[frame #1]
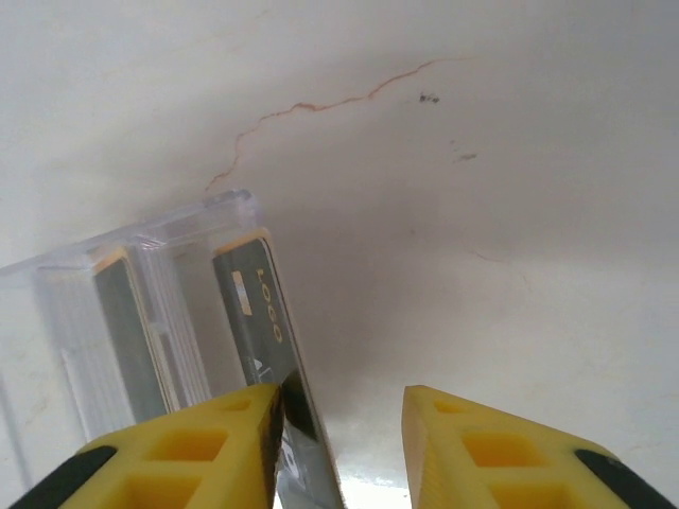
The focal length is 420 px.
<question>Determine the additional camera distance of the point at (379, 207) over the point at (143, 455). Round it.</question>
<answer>8 centimeters</answer>
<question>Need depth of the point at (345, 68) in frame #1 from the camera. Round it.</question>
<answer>14 centimeters</answer>
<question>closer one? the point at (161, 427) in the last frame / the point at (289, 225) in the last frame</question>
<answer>the point at (161, 427) in the last frame</answer>
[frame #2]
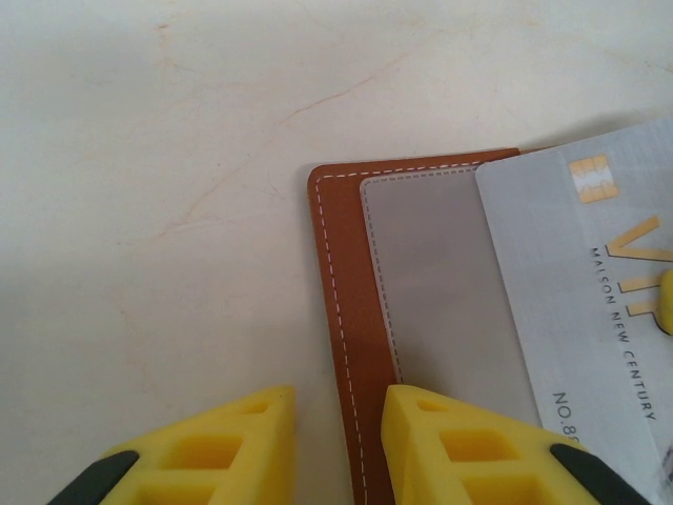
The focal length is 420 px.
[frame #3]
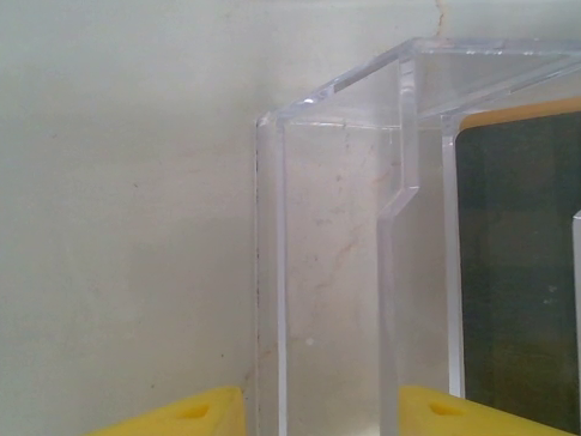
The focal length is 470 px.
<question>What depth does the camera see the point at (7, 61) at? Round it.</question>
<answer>10 centimeters</answer>
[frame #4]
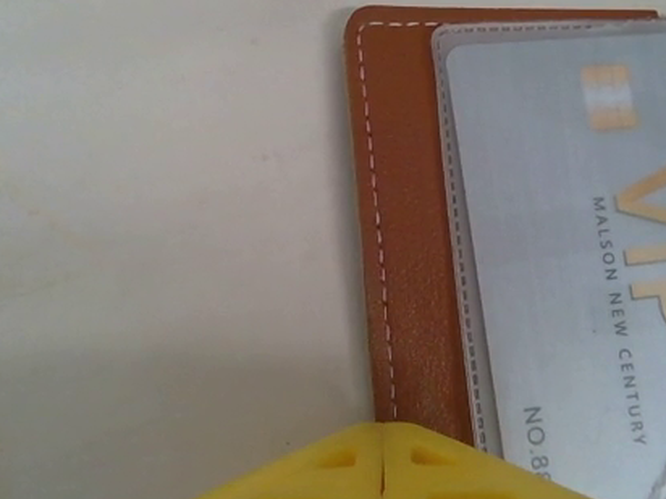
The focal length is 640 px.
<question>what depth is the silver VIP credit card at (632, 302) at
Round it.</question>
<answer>9 centimeters</answer>
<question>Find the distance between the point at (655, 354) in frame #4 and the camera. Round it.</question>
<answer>9 centimeters</answer>
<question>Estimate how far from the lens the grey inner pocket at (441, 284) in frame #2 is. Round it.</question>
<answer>10 centimeters</answer>
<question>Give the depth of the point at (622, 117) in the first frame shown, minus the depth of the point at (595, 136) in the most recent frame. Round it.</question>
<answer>3 centimeters</answer>
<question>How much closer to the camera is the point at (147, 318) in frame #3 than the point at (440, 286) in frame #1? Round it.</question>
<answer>4 centimeters</answer>
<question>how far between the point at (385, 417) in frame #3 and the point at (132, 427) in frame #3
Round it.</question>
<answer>6 centimeters</answer>
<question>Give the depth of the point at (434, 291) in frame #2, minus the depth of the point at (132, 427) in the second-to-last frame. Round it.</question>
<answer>3 centimeters</answer>
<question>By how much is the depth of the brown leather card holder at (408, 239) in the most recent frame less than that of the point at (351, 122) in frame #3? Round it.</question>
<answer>2 centimeters</answer>
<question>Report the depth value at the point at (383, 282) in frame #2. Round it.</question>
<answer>10 centimeters</answer>
